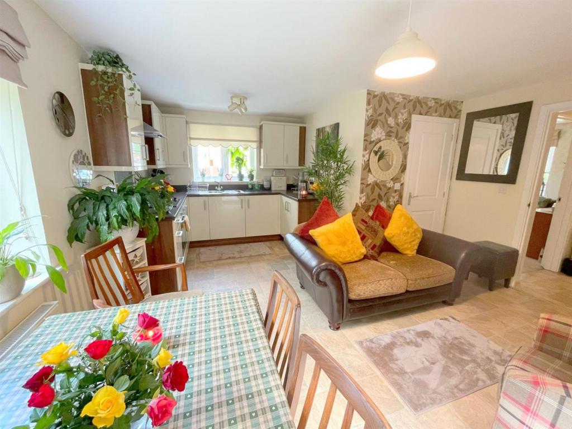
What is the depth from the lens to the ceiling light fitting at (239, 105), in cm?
325.2
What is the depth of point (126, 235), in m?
1.89
